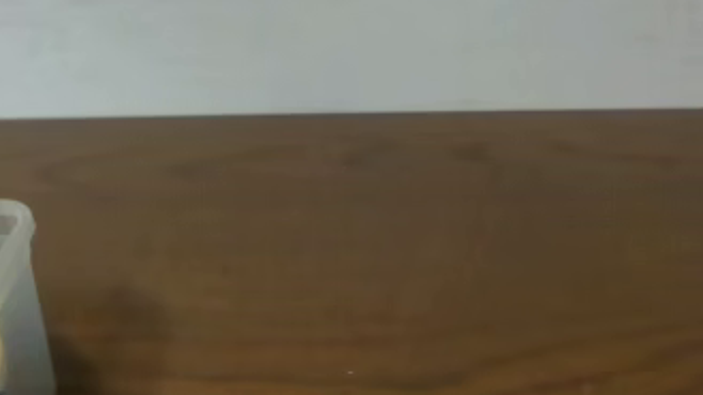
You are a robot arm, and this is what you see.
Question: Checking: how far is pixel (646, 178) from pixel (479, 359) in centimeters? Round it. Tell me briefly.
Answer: About 24 centimetres.

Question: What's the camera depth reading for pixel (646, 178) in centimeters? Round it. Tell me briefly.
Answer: About 51 centimetres.

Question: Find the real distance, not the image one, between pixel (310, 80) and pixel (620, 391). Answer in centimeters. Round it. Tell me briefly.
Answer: Around 36 centimetres.

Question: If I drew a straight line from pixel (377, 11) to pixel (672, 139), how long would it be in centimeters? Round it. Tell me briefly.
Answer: Estimated: 26 centimetres.

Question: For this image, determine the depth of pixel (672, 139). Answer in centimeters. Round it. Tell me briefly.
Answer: Roughly 56 centimetres.

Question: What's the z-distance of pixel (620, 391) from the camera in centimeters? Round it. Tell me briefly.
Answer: I'd estimate 33 centimetres.

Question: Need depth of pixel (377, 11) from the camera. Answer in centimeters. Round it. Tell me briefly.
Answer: It's about 56 centimetres away.

